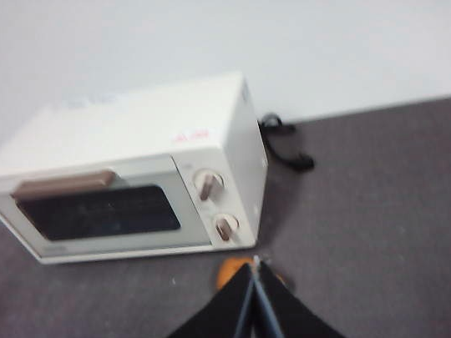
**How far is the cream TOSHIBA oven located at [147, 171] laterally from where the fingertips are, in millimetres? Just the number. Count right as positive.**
-129

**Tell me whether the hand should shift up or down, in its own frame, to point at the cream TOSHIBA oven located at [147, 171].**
down

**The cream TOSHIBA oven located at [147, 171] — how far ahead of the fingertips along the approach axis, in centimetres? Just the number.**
31.9

